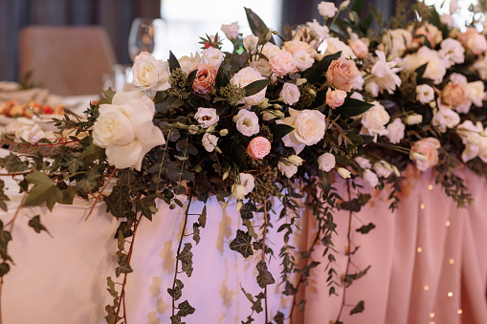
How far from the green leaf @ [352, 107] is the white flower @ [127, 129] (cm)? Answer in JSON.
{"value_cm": 39.1}
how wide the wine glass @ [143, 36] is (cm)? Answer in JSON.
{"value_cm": 7.4}
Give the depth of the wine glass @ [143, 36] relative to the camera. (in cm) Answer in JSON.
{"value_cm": 196.7}
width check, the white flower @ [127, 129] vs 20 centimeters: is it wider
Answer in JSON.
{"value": false}
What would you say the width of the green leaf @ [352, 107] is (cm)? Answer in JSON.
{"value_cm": 3.0}
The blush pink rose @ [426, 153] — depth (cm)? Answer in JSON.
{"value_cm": 134.6}
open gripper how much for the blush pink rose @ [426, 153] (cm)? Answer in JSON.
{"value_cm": 5.1}
